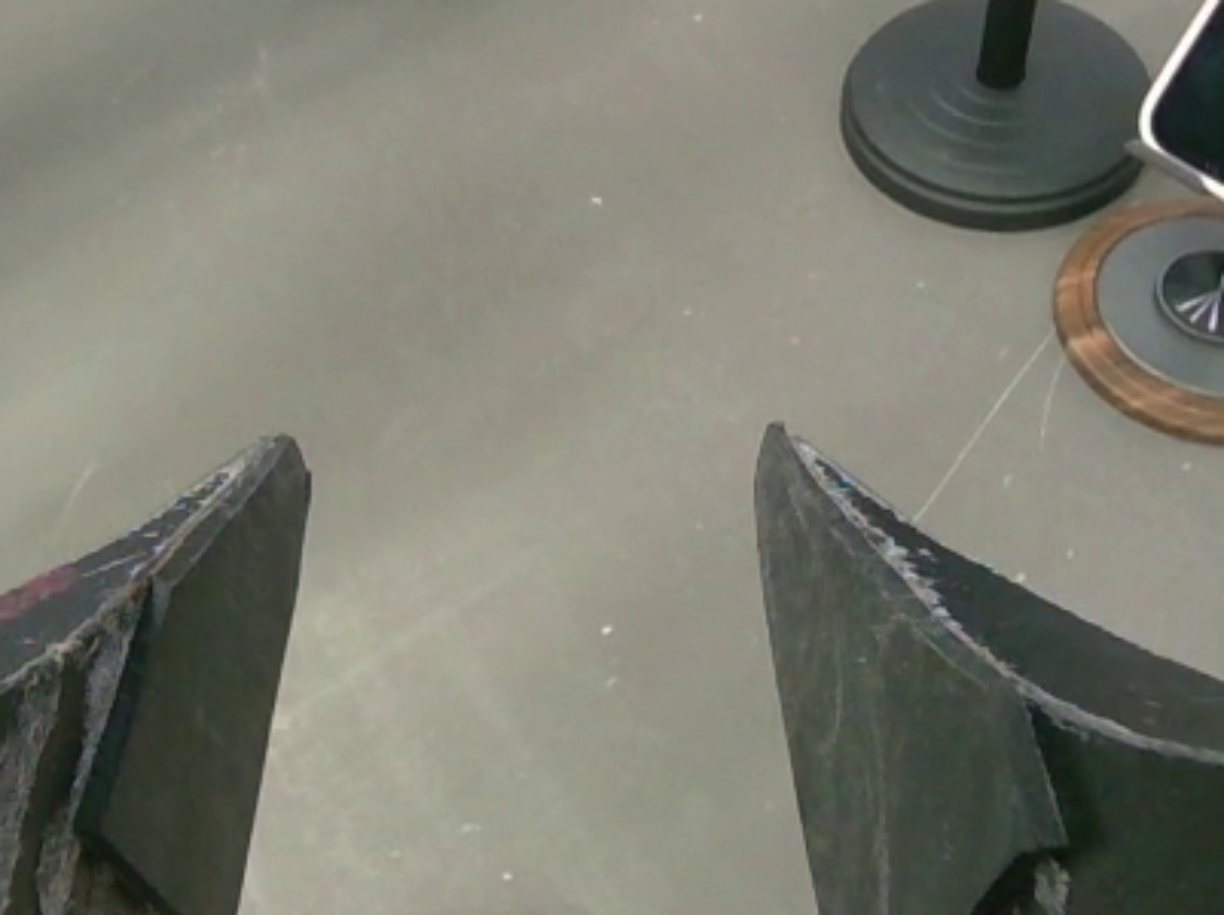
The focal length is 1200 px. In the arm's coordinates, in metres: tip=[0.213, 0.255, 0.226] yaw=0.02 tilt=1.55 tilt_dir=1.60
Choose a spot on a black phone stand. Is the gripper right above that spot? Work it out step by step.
Black phone stand: at (984, 105)
Spot straight below the gripper: (650, 879)
Gap right in the image: about 0.135 m
Gap up in the image: about 0.248 m
Image right, in the arm's axes = (cos(yaw), sin(yaw)) = (cos(0.02), sin(0.02)) = (1.000, 0.020)
Image up, in the arm's axes = (-sin(yaw), cos(yaw)) = (-0.020, 1.000)
Move = gap right * image right + gap up * image up = 0.135 * (1.000, 0.020) + 0.248 * (-0.020, 1.000) = (0.130, 0.251) m
New position = tip + move = (0.213, 0.255) + (0.130, 0.251) = (0.343, 0.506) m
Length of the move = sqrt(0.130^2 + 0.251^2) = 0.283 m
Lined up (within 0.02 m)? 0.283 >= 0.02, so no
